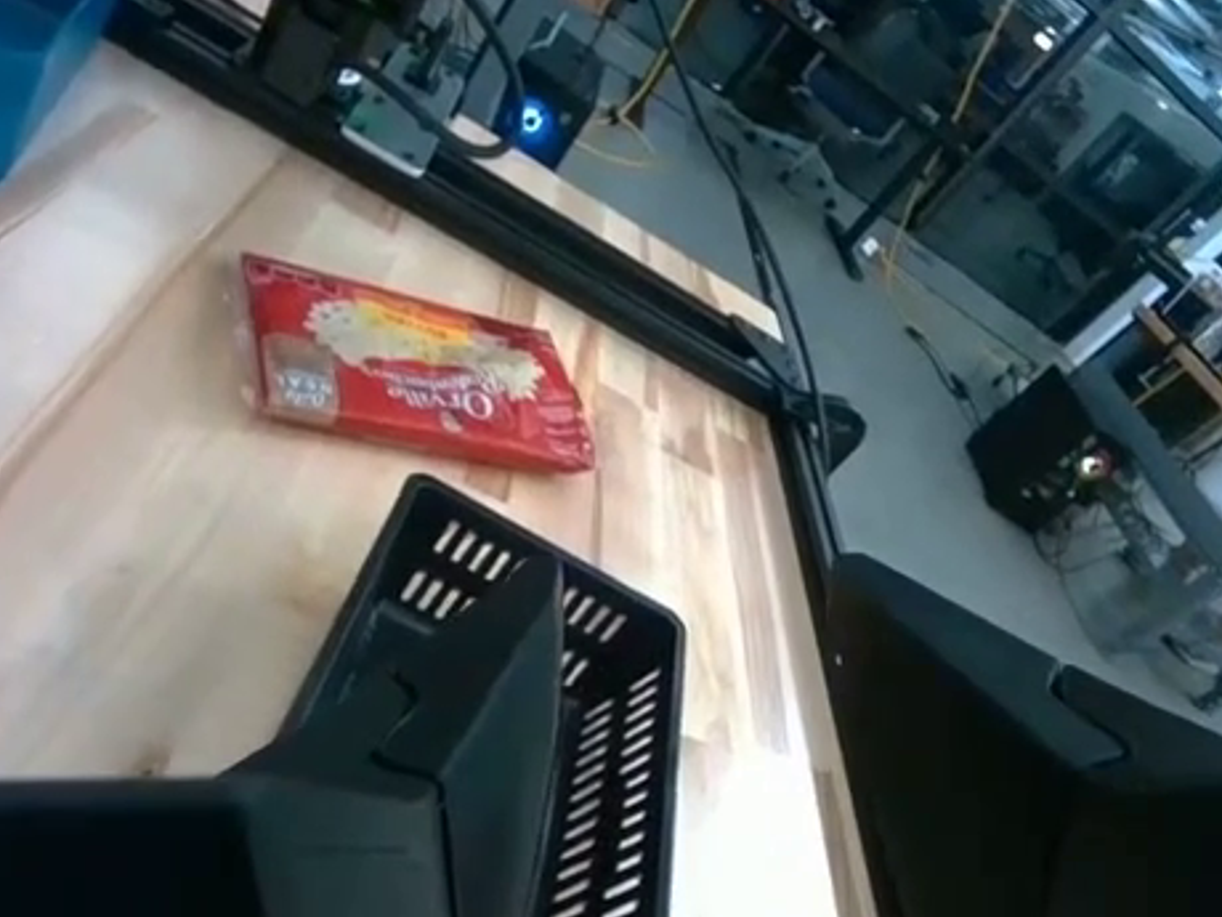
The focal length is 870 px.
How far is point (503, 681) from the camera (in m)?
0.074
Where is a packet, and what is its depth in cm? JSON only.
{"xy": [413, 365], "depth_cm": 39.5}
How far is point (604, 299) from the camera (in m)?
0.560
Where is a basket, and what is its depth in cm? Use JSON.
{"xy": [636, 750], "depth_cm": 28.3}
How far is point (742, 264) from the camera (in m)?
3.461
